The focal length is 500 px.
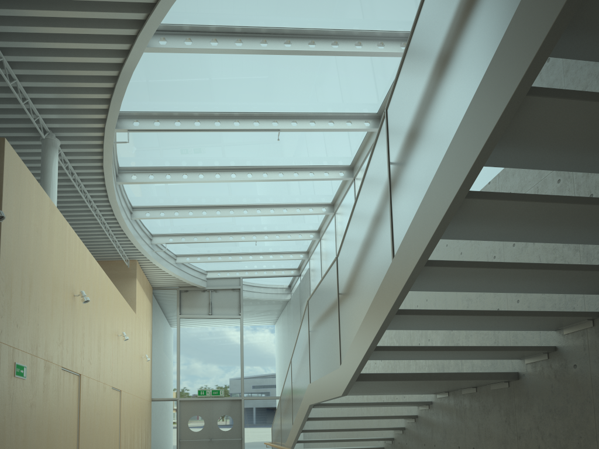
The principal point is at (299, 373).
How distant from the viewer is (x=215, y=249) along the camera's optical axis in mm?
13947

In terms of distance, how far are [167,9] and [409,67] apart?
3.52 meters

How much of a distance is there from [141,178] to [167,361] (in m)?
7.24

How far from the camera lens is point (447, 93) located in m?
2.27

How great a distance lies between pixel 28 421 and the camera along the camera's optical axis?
18.1 feet

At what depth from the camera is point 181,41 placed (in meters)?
5.91

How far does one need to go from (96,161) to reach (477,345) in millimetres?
6445

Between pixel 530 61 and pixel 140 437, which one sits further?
pixel 140 437

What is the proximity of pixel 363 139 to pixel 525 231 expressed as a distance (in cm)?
695

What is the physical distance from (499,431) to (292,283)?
489 inches

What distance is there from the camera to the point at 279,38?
20.1 feet

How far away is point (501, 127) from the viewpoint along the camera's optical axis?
6.06ft

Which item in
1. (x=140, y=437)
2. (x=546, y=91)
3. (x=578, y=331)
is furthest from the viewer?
(x=140, y=437)

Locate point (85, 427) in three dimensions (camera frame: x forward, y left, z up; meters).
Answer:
(7.82, 3.37, -0.85)

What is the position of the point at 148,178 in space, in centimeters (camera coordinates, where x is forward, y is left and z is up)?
(913, 278, 359)

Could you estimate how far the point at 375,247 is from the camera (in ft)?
11.0

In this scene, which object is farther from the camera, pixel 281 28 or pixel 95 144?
pixel 95 144

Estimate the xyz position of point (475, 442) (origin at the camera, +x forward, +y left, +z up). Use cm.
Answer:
(511, -181, -72)

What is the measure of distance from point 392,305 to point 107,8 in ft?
14.8

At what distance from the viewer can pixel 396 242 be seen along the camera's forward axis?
294 centimetres

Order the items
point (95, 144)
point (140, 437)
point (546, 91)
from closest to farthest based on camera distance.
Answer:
point (546, 91) → point (95, 144) → point (140, 437)

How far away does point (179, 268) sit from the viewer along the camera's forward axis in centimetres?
1438
